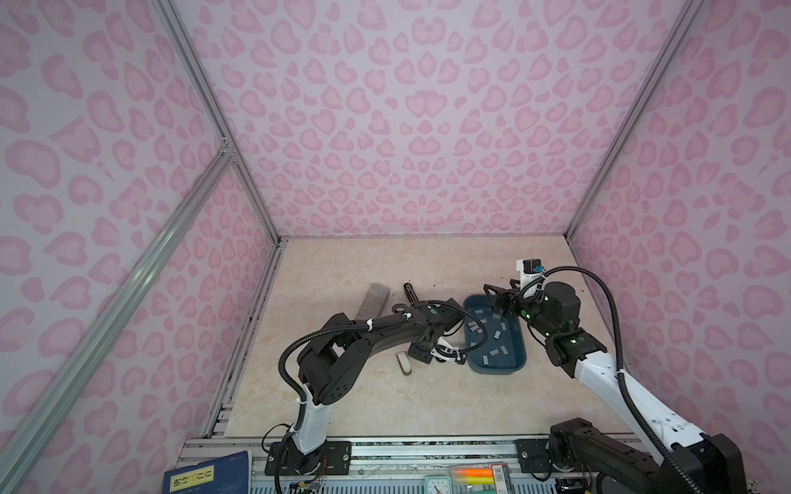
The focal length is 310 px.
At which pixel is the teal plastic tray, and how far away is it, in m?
(502, 350), 0.922 m
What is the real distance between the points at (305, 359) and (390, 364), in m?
0.425
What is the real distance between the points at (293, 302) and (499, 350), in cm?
68.8
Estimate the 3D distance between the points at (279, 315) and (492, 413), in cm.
71.1
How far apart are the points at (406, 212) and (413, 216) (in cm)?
3.7
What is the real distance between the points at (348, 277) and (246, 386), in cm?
45.4
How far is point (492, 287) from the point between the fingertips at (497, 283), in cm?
6.7
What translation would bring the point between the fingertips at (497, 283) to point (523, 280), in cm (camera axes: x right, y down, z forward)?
3.0, -1.2, -10.2
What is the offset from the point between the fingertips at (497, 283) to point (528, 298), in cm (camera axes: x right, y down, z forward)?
3.9, 2.8, -10.5
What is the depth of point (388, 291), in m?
1.041
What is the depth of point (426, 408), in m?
0.825
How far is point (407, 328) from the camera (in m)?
0.599
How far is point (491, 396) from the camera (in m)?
0.845
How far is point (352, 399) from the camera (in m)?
0.842
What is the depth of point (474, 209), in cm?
117.9
